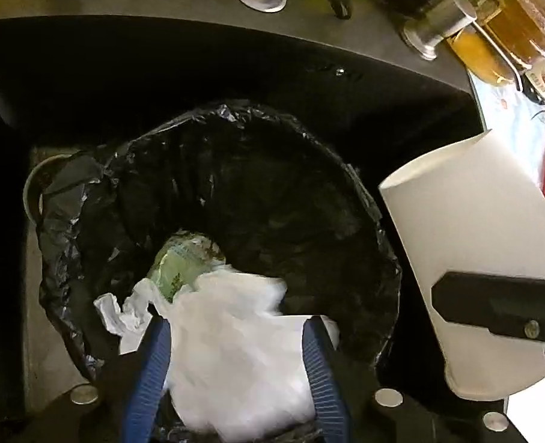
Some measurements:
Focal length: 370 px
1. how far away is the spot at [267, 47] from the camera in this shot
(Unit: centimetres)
22.8 cm
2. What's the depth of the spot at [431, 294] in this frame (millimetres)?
117 mm
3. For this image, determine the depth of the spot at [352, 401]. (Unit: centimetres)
7.8 cm
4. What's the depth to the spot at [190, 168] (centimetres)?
29.2 cm
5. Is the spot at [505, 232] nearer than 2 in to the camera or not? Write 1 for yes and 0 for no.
0
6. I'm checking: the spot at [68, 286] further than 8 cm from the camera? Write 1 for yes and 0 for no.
1
